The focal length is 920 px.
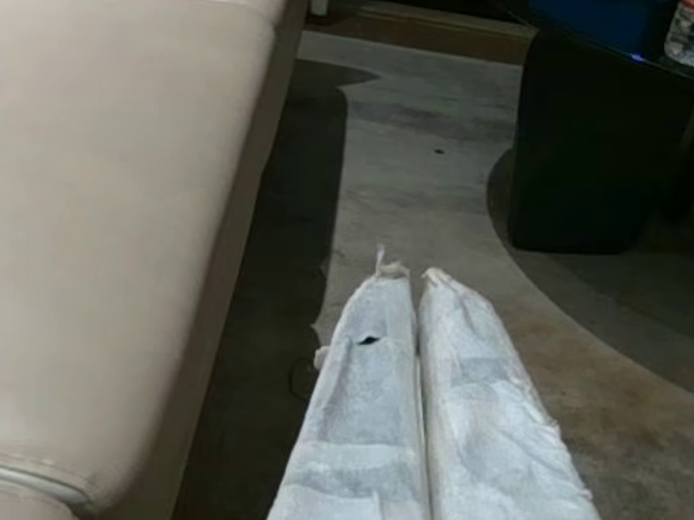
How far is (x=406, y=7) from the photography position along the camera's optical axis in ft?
8.501

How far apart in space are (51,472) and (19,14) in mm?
617

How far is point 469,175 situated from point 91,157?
117.0 cm

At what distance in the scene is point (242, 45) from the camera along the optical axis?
0.956 m

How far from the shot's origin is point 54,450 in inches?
17.22

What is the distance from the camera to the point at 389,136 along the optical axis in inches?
73.42

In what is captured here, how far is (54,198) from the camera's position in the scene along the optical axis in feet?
2.037

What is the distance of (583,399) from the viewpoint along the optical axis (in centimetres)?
123.7

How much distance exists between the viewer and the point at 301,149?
1750 millimetres

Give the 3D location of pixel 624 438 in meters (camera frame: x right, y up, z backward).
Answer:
(0.357, -0.234, -1.181)

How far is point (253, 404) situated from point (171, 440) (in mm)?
601

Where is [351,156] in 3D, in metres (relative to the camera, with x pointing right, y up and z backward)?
(0.004, 0.190, -1.760)

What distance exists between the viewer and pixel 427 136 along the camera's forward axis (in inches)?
74.50

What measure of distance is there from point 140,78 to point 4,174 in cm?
21.3

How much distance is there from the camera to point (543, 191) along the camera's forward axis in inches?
58.19

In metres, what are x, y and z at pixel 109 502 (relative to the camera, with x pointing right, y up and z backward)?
(-0.116, -0.118, -0.434)

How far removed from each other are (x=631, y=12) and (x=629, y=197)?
1.142ft
